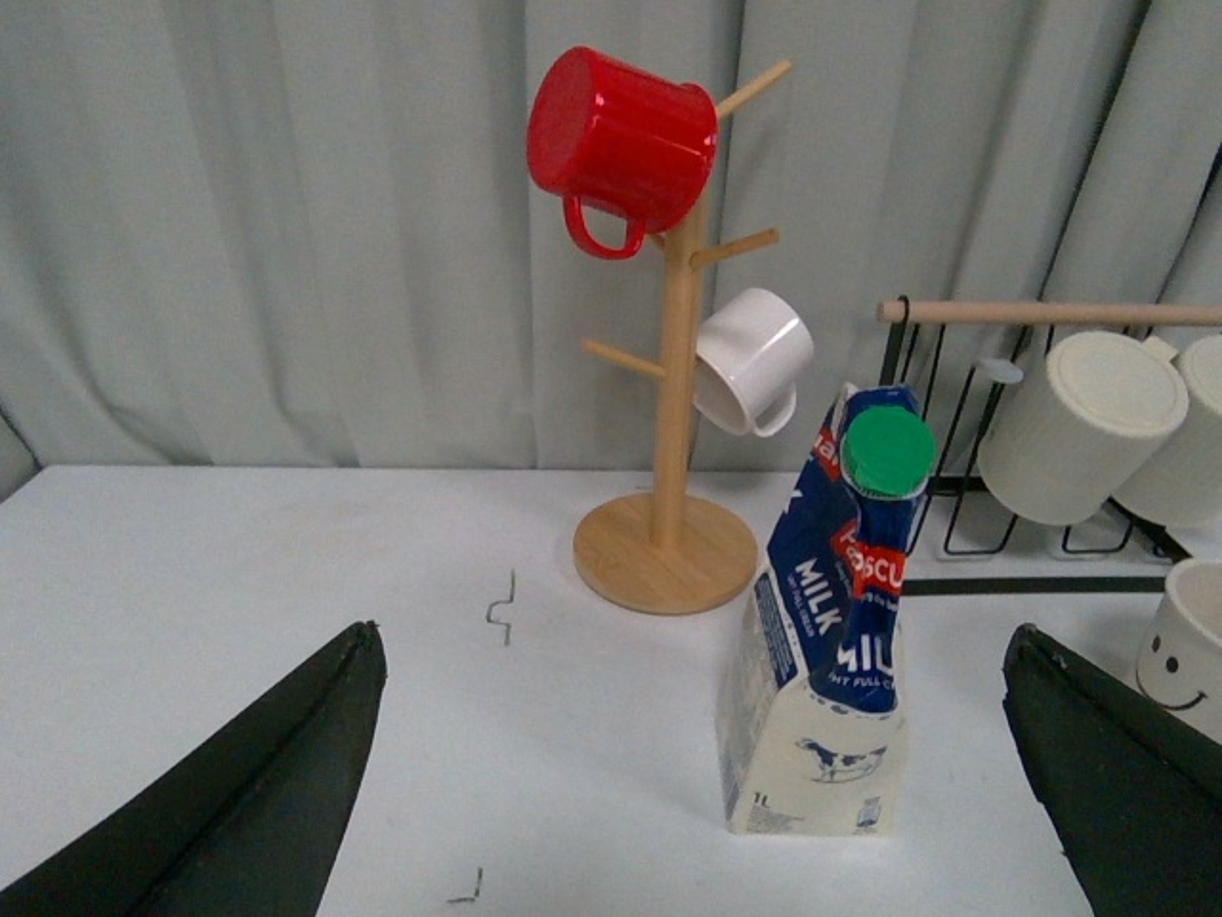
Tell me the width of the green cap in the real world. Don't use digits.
thirty-one millimetres
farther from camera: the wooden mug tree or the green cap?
the wooden mug tree
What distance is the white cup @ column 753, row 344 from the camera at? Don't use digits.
four hundred fifty-six millimetres
